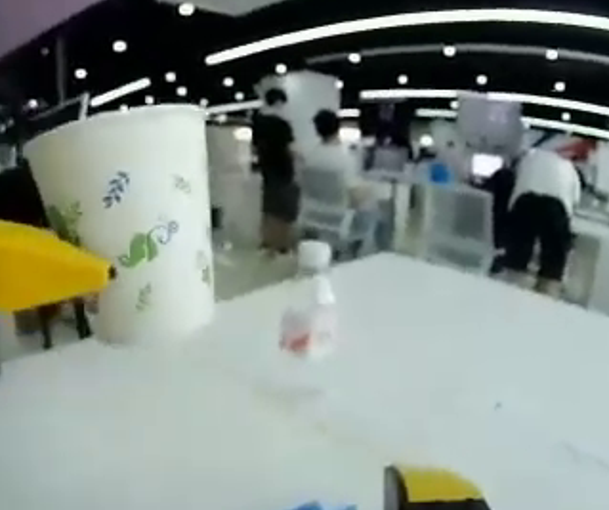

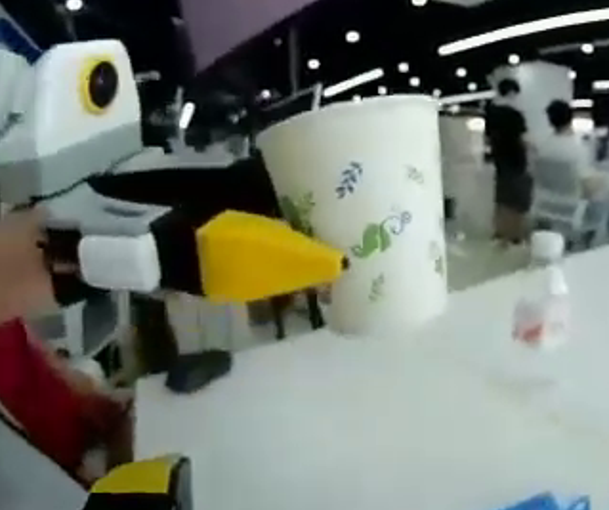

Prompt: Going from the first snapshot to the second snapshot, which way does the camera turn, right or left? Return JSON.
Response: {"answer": "left"}

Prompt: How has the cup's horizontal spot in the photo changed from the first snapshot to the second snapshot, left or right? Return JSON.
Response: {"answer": "right"}

